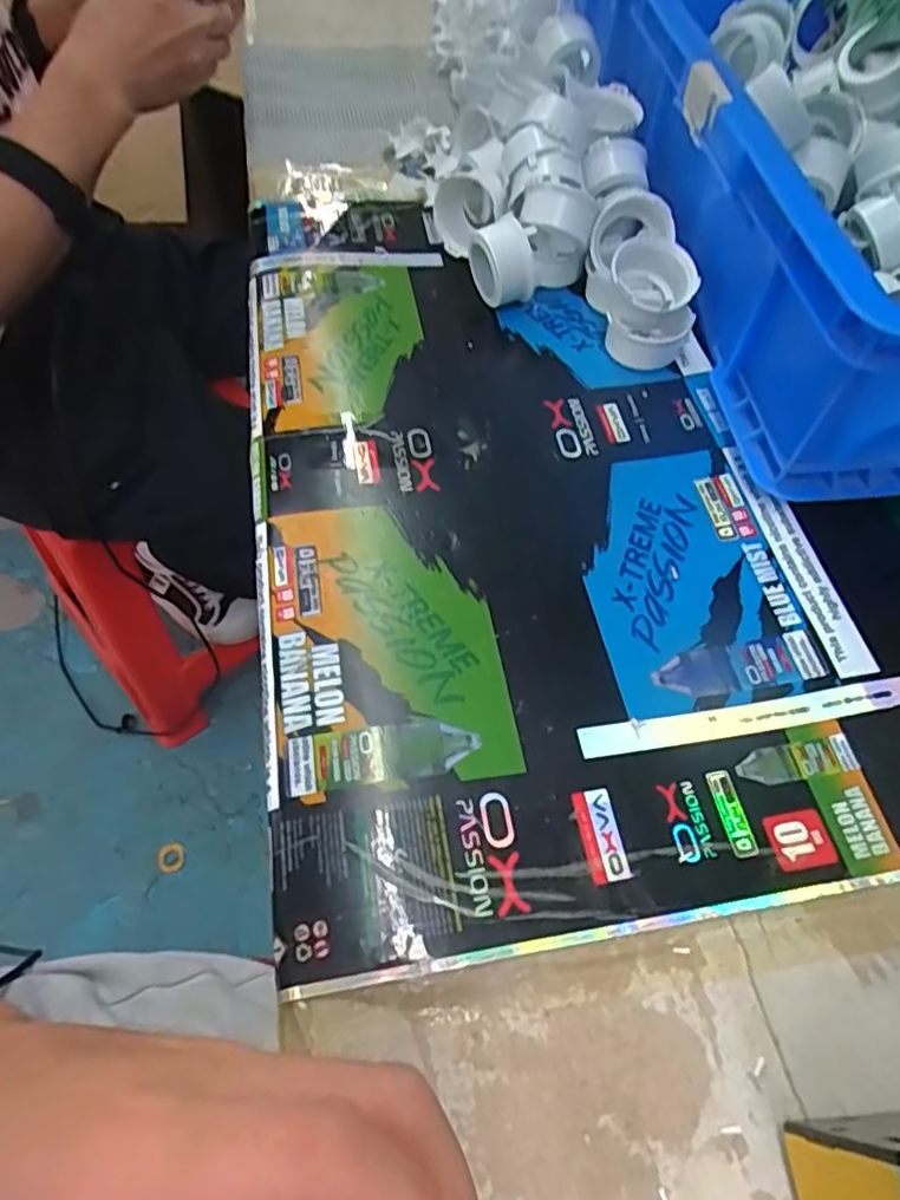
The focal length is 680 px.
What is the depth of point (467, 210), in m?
0.483
